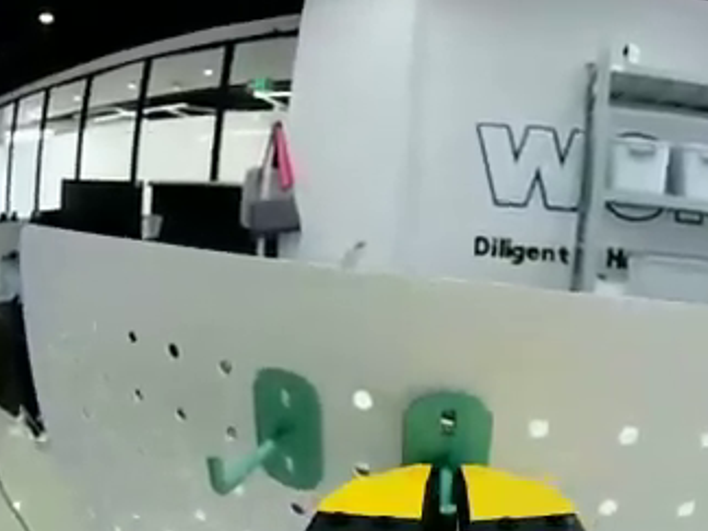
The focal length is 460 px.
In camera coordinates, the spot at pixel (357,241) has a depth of 2474mm.
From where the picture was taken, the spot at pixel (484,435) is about 119mm away.
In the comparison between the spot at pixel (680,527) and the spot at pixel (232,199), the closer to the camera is the spot at pixel (680,527).
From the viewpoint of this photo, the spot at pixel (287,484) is 151mm away.
